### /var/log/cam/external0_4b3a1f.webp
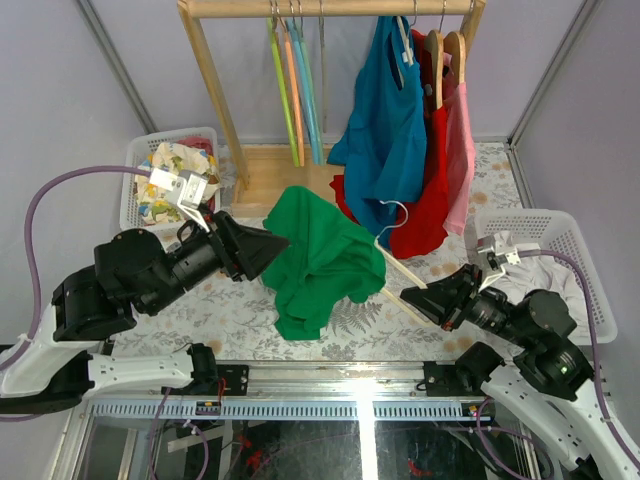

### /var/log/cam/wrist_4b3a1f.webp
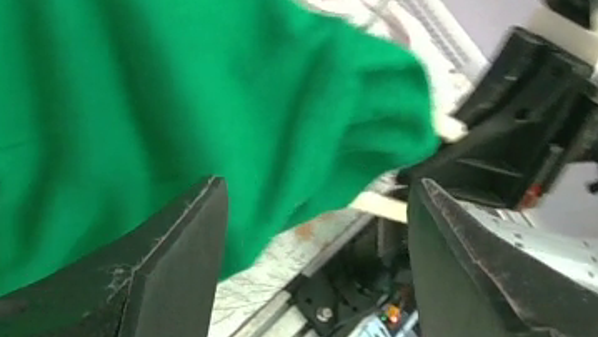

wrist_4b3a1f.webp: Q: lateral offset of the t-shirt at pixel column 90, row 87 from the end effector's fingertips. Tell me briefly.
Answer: Looks like 7.0 cm left.
